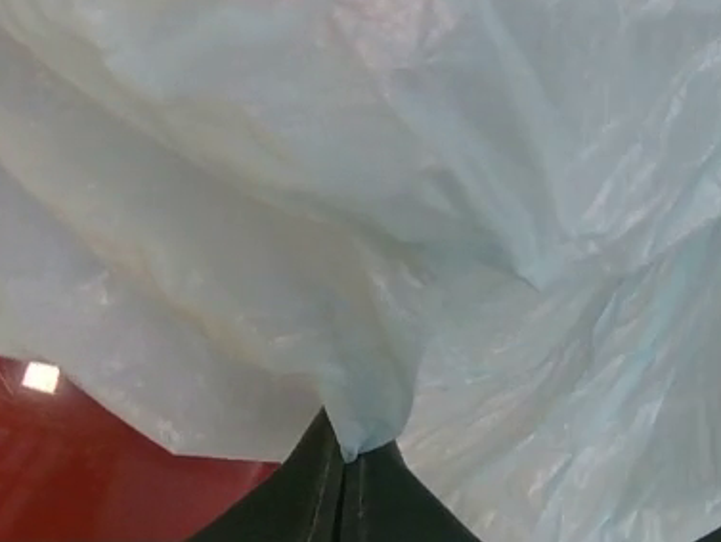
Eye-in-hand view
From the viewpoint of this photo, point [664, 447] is 26.2 cm away.
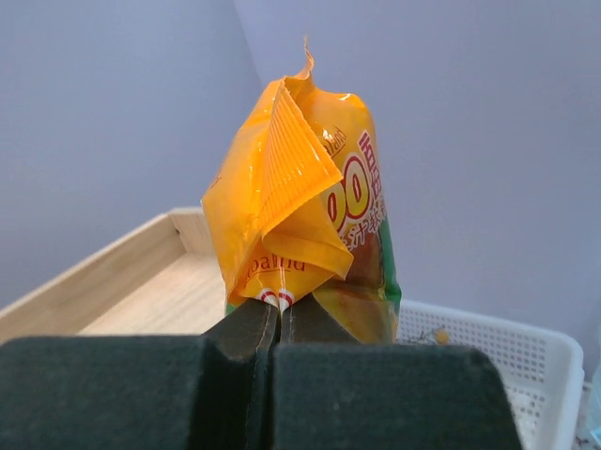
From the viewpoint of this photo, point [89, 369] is 3.2 cm away.
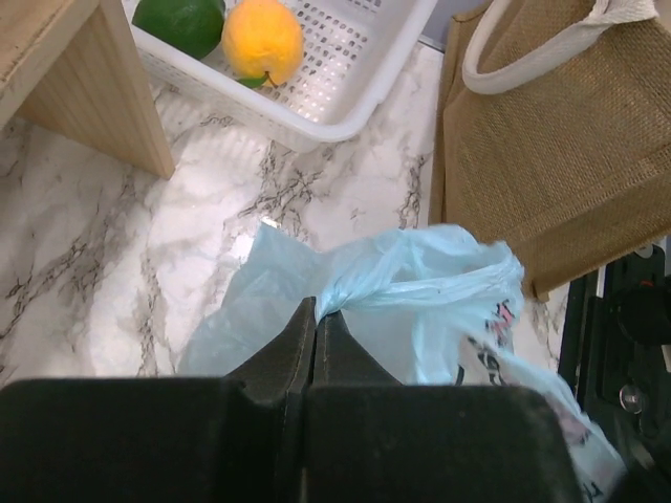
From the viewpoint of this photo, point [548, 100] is 28.5 cm away.
